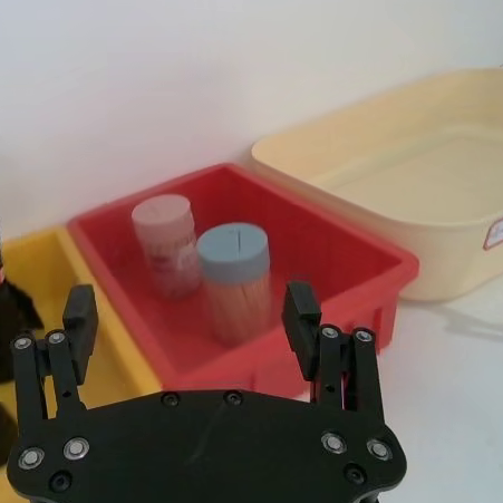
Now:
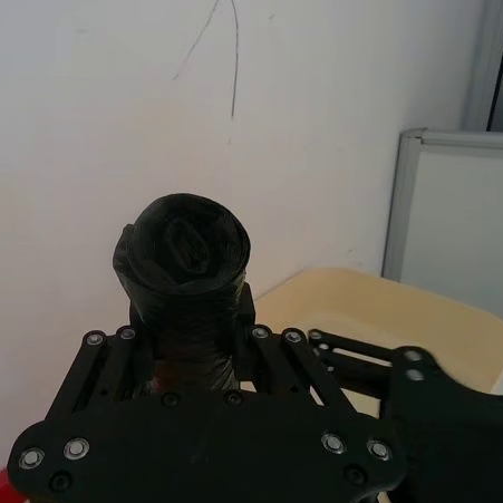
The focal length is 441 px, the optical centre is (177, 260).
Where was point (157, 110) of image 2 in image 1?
out of view
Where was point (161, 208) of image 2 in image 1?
moved
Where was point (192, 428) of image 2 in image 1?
on the gripper
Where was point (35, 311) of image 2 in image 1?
[154, 54]
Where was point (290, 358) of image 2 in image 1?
on the gripper
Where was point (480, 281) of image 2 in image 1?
out of view
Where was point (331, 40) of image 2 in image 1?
out of view
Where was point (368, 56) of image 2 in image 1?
out of view
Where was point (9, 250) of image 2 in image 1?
out of view
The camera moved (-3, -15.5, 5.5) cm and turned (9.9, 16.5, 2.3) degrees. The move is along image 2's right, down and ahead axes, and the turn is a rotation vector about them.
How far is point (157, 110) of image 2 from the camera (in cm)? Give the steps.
In image 1: out of view, so can't triangulate
Depth ≈ 36.0 cm
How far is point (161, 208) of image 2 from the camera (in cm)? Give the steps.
In image 1: it moved, so can't triangulate
Depth ≈ 15.6 cm
